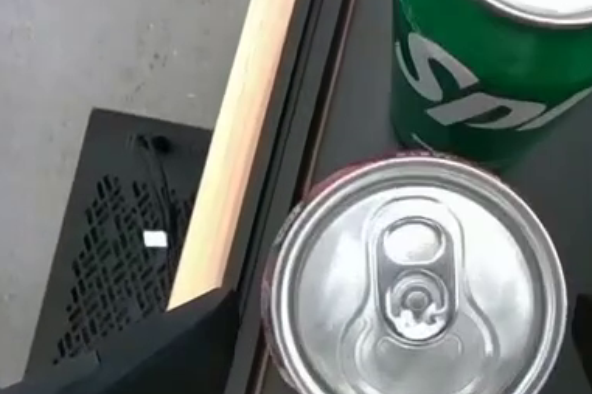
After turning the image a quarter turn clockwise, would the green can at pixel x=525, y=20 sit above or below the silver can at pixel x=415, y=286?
below

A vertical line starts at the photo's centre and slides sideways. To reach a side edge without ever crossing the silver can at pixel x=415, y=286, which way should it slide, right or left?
left

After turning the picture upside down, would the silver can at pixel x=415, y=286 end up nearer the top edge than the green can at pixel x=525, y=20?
yes

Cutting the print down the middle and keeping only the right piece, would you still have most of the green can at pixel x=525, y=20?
yes

